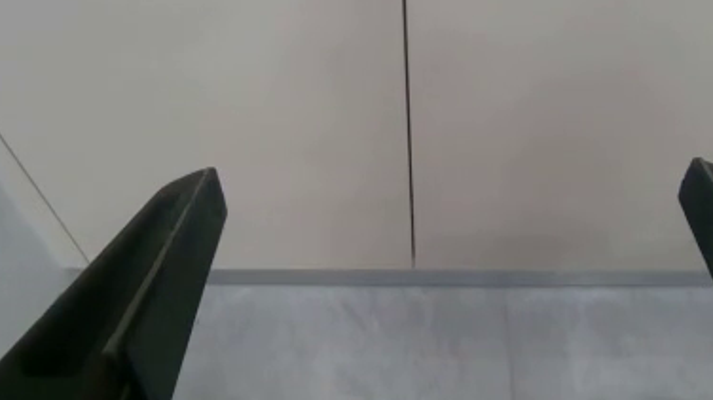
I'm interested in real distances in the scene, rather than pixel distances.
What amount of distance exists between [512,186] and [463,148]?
0.244 feet

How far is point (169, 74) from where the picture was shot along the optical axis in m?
0.545

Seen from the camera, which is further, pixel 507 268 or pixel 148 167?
pixel 507 268

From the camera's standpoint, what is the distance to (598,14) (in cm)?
46.7

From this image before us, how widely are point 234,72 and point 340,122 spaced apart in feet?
0.334

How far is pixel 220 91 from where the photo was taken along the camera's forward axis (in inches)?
21.86

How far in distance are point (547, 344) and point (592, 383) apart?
0.073m

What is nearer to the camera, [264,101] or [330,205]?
[264,101]

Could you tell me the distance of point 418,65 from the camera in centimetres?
51.7

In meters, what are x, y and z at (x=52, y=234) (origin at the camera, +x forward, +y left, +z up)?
(0.726, 0.344, -0.039)

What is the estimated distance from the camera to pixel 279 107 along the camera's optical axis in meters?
0.563

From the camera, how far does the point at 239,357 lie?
2.585 ft

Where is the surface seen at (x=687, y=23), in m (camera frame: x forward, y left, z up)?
(0.466, -0.258, 0.138)

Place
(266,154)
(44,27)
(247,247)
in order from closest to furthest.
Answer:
(44,27)
(266,154)
(247,247)

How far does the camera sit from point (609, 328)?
0.770 m

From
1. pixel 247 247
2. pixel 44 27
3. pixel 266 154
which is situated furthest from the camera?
pixel 247 247

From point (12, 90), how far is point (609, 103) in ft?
1.732

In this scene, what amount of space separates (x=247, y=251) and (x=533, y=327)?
374mm

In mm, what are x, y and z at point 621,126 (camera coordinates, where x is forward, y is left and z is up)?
(547, -240, 68)

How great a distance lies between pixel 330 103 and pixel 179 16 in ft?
0.463

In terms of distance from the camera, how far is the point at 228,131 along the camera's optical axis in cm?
59.0

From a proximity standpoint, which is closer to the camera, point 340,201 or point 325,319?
point 340,201

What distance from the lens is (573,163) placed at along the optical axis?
0.588 metres
